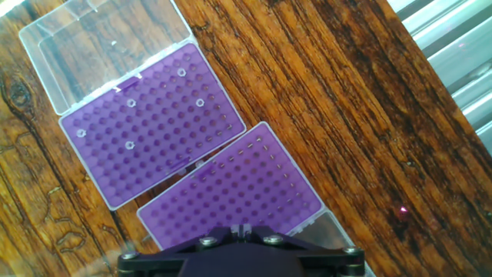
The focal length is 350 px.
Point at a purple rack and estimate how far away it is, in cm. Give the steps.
Position in the image: (161, 120)
Edges: (85, 165), (220, 84)
Span in pixels = √((220 - 85)² + (165 - 84)²) = 157 px
True span ≈ 12.1 cm
Depth = focal length × true span / span in pixels = 350 × 12.1 / 157 = 27.0 cm
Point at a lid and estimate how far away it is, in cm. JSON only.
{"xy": [98, 39], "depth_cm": 31.0}
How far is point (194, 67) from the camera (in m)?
0.266
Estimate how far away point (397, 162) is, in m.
0.310
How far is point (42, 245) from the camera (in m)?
0.313
